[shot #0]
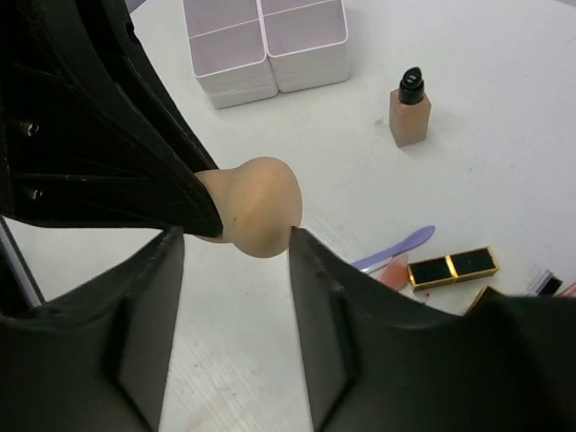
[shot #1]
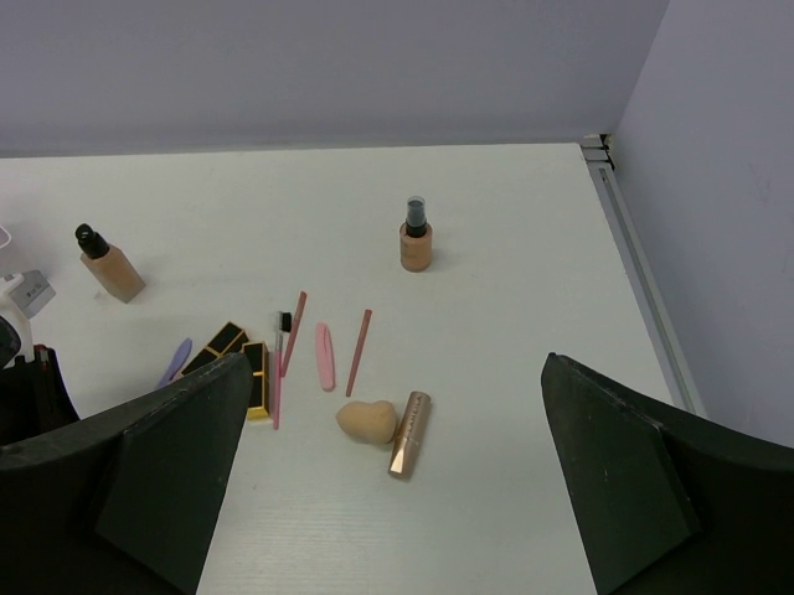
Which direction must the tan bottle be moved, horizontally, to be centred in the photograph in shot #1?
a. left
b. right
b

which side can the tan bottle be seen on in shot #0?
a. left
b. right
b

